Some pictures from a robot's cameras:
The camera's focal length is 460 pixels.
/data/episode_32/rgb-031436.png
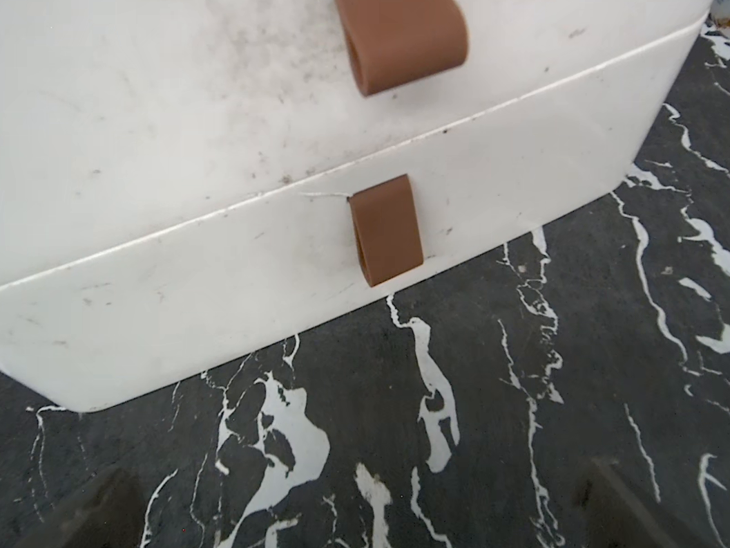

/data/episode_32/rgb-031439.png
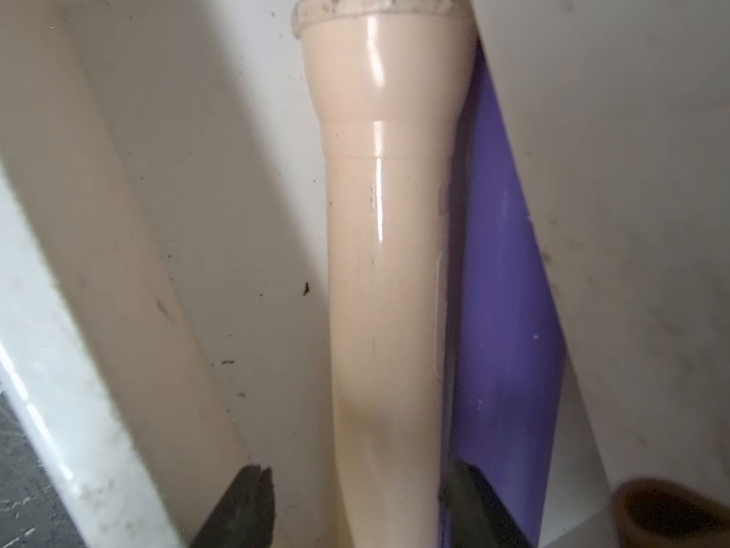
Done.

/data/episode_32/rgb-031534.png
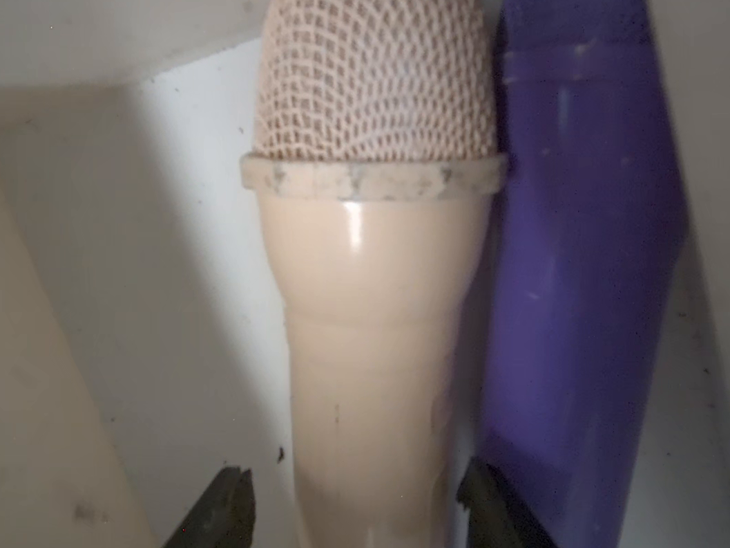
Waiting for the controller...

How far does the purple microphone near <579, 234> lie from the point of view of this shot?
8.3 centimeters
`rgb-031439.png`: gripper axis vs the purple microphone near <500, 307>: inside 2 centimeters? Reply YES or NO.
NO
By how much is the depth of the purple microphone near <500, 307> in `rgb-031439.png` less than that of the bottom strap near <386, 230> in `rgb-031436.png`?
3.6 centimeters
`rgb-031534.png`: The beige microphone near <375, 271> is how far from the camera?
7.4 centimeters
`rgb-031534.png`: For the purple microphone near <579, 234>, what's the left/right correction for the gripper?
Right: 3.4 centimeters
